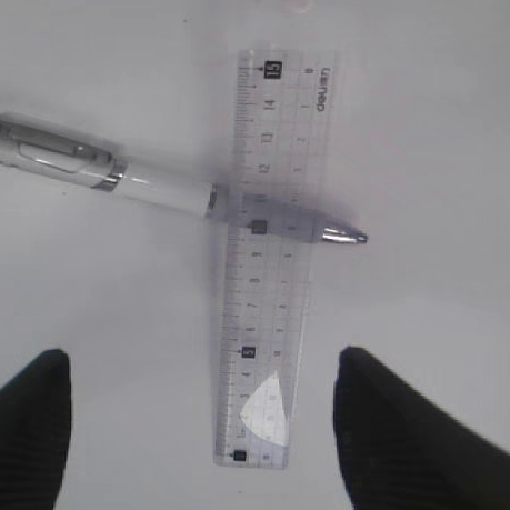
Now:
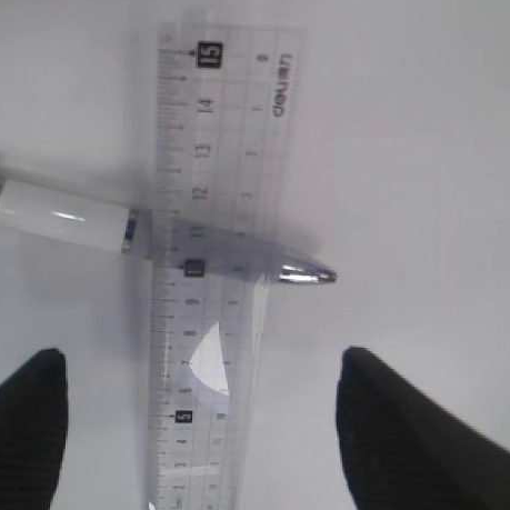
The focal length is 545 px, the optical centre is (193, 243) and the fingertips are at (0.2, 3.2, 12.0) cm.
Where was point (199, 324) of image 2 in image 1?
[261, 273]
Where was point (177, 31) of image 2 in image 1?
[251, 54]
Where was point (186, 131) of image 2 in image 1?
[255, 123]
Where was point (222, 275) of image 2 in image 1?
[279, 233]
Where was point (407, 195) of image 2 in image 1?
[420, 174]
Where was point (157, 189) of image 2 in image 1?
[233, 165]
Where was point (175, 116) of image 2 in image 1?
[247, 112]
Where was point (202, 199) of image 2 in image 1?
[266, 173]
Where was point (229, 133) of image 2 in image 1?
[285, 124]
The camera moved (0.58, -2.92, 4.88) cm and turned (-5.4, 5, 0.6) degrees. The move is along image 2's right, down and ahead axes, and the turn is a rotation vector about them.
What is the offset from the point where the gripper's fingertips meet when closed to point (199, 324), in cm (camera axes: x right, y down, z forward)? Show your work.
Match in image 1: (261, 273)
Lens distortion: small
Without the rotation = (261, 273) rotated by (5.4, -5, -0.6) degrees = (213, 221)
Parallax in y = 221 − 324 = -103 px
Pixels from centre = 221 − 243 = -22 px
Depth = (focal length × move down − pixels from centre × move ahead) ÷ parallax = (545 × (-2.92) − (-22) × 4.88) ÷ (-103) = (-1591.4 − (-107.36)) ÷ (-103) = -1484.04 ÷ (-103) = 14.4 cm
Right of the camera = (x − centre x) × depth ÷ focal length = (199 − 193) × 14.4 ÷ 545 = 0.2 cm
Down from the camera = (y − centre y) × depth ÷ focal length = (324 − 243) × 14.4 ÷ 545 = 2.1 cm
Offset = (right, down, depth) − fingertips = (0.2, 2.1, 14.4) − (0.2, 3.2, 12.0) = (0.0, -1.1, 2.4) cm
Would the fingertips close on that exact spot? no
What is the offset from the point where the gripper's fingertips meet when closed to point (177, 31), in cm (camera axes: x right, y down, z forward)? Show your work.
Match in image 1: (251, 54)
Lens distortion: small
Without the rotation = (251, 54) rotated by (5.4, -5, -0.6) degrees = (202, -5)
Parallax in y = -5 − 31 = -36 px
Pixels from centre = -5 − 243 = -248 px
Depth = (focal length × move down − pixels from centre × move ahead) ÷ parallax = (545 × (-2.92) − (-248) × 4.88) ÷ (-36) = (-1591.4 − (-1210.24)) ÷ (-36) = -381.16 ÷ (-36) = 10.6 cm
Right of the camera = (x − centre x) × depth ÷ focal length = (177 − 193) × 10.6 ÷ 545 = -0.3 cm
Down from the camera = (y − centre y) × depth ÷ focal length = (31 − 243) × 10.6 ÷ 545 = -4.1 cm
Offset = (right, down, depth) − fingertips = (-0.3, -4.1, 10.6) − (0.2, 3.2, 12.0) = (-0.5, -7.3, -1.4) cm
Would the fingertips close on that exact spot? no
